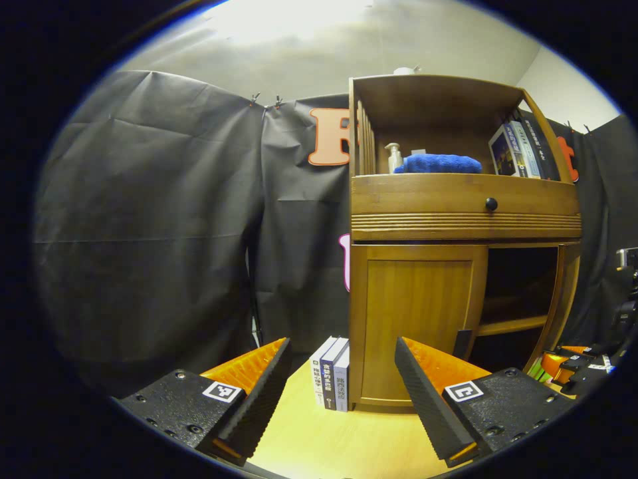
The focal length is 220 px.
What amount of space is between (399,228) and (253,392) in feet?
1.163

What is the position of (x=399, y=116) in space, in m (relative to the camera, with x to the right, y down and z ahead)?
(0.278, -0.520, 0.621)

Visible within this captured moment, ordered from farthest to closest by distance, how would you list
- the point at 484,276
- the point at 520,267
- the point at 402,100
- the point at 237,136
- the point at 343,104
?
the point at 343,104 > the point at 237,136 > the point at 402,100 > the point at 520,267 > the point at 484,276

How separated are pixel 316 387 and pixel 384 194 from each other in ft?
1.872

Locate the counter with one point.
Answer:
(332, 443)

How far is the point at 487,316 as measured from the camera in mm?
362

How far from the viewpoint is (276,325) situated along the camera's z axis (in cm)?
73.0

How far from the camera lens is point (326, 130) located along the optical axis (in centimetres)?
80.8

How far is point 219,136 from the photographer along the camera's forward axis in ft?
1.989

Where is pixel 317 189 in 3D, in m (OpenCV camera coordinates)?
(-0.009, -0.212, 0.785)

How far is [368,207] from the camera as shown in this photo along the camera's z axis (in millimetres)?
388

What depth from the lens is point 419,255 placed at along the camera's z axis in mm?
347

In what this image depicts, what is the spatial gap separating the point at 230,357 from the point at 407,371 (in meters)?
0.721

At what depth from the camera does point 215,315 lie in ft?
1.838

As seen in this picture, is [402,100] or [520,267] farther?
[402,100]

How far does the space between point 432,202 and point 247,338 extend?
76.9 cm

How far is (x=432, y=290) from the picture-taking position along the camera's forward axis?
0.339 m

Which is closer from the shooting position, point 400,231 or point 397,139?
point 400,231
